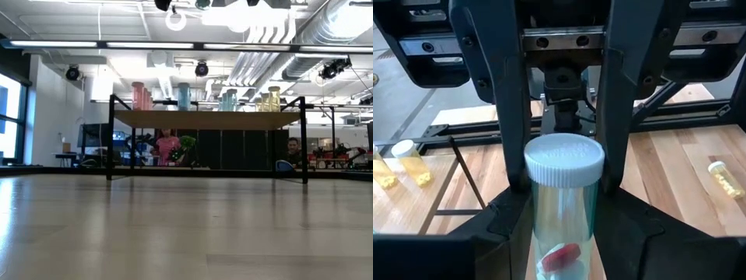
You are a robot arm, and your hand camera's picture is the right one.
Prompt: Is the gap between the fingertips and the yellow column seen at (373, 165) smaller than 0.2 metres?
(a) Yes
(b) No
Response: (b)

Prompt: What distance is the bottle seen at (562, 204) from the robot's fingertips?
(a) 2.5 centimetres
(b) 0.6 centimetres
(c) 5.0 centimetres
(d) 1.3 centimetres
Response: (a)

